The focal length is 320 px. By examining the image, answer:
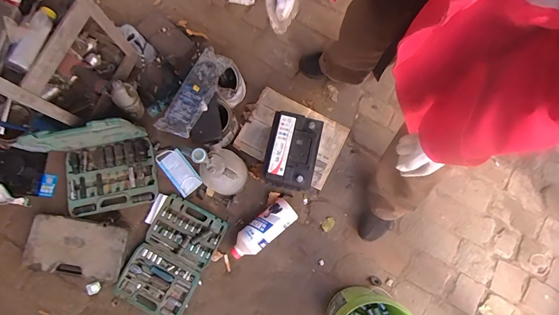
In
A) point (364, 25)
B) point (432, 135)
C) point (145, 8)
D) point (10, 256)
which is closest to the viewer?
point (432, 135)

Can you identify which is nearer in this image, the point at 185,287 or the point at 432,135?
the point at 432,135

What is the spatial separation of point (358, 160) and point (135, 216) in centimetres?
81.5

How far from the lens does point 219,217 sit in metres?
1.129

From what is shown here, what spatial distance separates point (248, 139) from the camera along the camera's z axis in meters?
1.205

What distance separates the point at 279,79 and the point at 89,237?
0.868 meters

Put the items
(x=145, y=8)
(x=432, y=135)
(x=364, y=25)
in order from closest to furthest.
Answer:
(x=432, y=135) → (x=364, y=25) → (x=145, y=8)

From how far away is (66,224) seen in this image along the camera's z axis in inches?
41.22

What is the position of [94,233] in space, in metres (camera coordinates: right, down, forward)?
(-0.606, 0.248, 1.047)

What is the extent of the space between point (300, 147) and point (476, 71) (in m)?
0.641

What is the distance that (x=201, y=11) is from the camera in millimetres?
1306

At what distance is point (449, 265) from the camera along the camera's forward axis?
1.128 meters

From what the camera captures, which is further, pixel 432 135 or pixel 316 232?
pixel 316 232

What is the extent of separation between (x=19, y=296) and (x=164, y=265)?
0.469 meters

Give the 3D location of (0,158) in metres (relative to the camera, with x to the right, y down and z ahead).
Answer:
(-0.949, 0.003, 1.086)

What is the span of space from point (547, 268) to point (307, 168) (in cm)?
92.1

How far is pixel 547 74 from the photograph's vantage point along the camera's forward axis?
0.354 meters

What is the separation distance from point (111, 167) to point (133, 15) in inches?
23.55

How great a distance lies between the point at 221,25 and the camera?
4.269 feet

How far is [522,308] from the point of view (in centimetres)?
109.7

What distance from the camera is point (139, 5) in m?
1.271

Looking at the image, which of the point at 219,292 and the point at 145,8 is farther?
the point at 145,8

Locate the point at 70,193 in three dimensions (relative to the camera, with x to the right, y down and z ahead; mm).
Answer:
(-714, 123, 1091)
